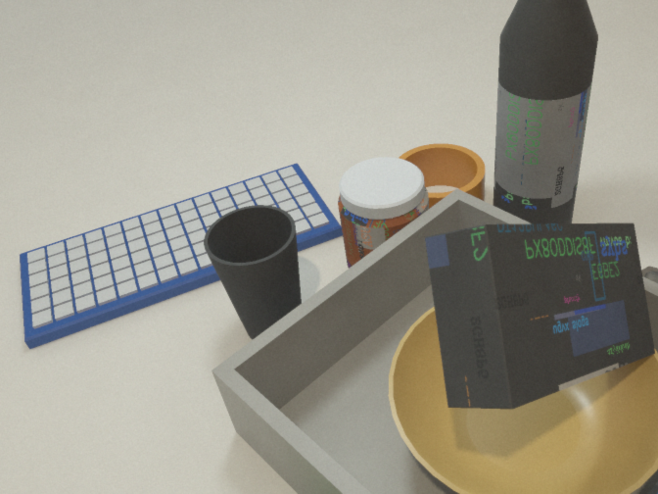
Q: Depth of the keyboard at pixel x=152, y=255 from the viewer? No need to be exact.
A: 26 inches.
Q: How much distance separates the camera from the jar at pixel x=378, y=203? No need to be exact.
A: 21 inches.
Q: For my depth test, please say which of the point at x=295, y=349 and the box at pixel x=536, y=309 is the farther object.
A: The point at x=295, y=349.
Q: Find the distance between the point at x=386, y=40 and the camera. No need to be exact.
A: 39 inches.
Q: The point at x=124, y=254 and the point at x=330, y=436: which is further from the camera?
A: The point at x=124, y=254.
